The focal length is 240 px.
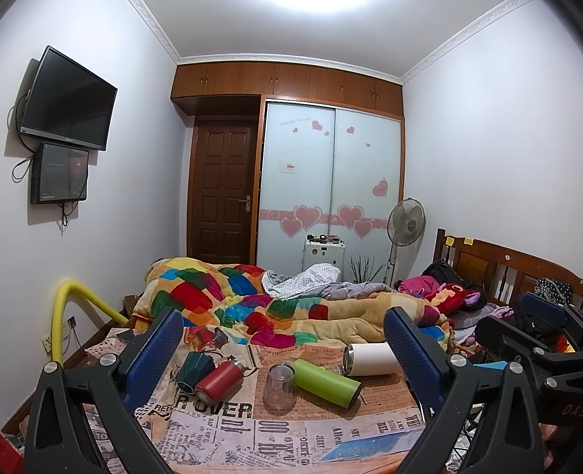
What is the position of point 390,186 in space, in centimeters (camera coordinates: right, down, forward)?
(106.1, -54.2, 239.1)

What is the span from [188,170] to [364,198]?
2.15m

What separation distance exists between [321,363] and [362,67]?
2.77 m

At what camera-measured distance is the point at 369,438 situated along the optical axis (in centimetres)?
32.1

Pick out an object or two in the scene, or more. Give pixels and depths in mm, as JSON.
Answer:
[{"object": "green bottle", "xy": [327, 382], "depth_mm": 432}, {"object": "red bottle", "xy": [218, 381], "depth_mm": 416}, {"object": "white bottle", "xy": [371, 359], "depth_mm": 487}, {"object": "dark green cup", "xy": [194, 367], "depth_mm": 432}, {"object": "colourful quilt", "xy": [244, 301], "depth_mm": 1074}, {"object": "newspaper-print cloth", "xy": [244, 431], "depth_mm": 339}]

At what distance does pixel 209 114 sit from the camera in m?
2.67

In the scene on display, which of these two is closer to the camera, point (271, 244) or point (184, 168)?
point (271, 244)

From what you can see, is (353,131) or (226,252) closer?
(353,131)

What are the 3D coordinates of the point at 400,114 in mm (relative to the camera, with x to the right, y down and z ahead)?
(1238, -1386, 2262)

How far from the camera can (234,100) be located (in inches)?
88.34

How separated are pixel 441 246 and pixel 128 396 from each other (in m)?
2.00

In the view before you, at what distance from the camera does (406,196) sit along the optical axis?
2.35 metres

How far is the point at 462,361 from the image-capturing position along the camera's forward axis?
0.204ft

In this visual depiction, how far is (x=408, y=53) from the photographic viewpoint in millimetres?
1586

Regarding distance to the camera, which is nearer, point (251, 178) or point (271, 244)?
point (271, 244)

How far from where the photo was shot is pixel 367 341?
2.677ft

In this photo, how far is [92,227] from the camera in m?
1.15

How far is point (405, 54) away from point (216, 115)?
2.34 metres
